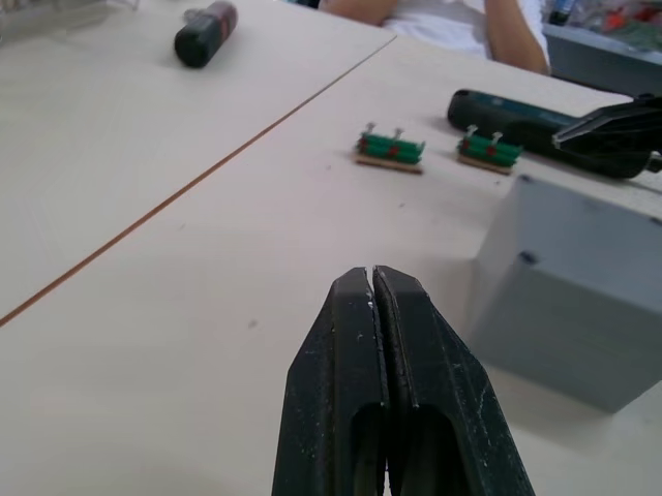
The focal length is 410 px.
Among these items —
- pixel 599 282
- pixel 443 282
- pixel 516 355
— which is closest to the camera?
pixel 599 282

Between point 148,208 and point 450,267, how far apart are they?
16.8cm

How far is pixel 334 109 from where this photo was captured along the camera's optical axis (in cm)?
35.8

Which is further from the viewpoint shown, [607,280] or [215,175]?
[215,175]

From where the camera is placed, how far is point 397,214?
255 mm

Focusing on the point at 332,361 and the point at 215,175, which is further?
the point at 215,175

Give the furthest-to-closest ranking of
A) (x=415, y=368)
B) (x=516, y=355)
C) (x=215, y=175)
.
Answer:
(x=215, y=175) → (x=516, y=355) → (x=415, y=368)

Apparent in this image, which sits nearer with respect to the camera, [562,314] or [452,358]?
[452,358]

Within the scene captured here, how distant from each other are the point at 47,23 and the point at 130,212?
0.947 ft

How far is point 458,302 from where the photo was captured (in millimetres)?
205

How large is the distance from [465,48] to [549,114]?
1.970 ft

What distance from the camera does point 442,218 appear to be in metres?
0.259

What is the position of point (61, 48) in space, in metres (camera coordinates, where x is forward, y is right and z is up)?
(0.362, -0.242, 0.177)

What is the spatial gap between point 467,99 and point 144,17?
1.237 ft

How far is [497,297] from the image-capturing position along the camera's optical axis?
0.158m

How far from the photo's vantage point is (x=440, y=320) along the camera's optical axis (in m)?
0.072

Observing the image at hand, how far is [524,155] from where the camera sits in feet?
1.178

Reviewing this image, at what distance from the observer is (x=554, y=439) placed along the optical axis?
157 millimetres

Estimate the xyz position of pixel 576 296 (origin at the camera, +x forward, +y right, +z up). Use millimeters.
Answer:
(145, 88, -18)

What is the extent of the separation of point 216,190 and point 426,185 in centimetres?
14.3

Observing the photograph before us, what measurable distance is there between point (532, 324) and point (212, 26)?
37.0 cm

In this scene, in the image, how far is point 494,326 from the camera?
6.48 inches

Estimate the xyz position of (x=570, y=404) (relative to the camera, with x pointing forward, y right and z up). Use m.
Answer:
(0.170, 0.101, -0.067)
